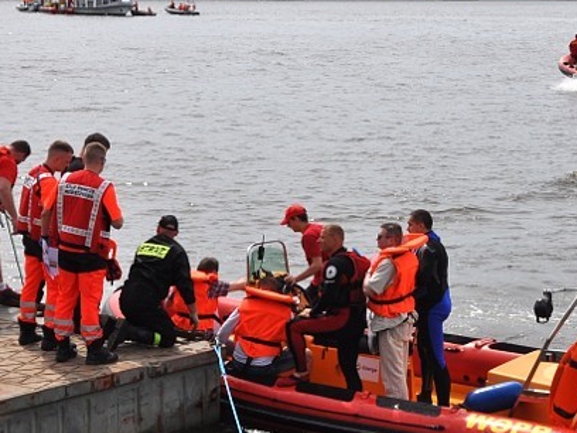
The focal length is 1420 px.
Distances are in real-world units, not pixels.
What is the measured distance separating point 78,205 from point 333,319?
2032mm

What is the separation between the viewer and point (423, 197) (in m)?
24.7

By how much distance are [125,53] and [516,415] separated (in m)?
60.4

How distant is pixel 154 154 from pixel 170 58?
34722 millimetres

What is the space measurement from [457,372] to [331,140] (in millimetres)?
22260

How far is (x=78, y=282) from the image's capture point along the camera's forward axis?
10332mm

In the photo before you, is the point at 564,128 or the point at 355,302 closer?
the point at 355,302

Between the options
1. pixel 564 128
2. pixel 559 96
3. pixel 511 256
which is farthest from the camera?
pixel 559 96

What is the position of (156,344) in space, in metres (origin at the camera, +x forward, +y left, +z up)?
(10.86, 1.01, -0.98)

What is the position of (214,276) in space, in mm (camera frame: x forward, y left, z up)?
(11643, 609, -493)

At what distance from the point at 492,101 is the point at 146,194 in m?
22.7

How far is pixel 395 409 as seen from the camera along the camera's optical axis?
10.4 metres

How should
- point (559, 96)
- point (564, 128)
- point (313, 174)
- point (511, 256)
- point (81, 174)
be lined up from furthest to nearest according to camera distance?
point (559, 96) → point (564, 128) → point (313, 174) → point (511, 256) → point (81, 174)

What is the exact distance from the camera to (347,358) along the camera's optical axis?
1081 cm

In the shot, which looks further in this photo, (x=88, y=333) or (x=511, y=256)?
(x=511, y=256)

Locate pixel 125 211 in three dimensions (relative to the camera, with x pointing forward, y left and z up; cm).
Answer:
(2244, 258, 8)

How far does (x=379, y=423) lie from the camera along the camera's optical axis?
409 inches

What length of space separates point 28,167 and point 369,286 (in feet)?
59.7

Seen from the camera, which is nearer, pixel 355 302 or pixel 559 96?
pixel 355 302

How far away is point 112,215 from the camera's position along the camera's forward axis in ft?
33.3

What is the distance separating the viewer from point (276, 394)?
1087 cm

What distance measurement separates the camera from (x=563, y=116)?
3931cm

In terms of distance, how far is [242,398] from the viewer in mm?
11015
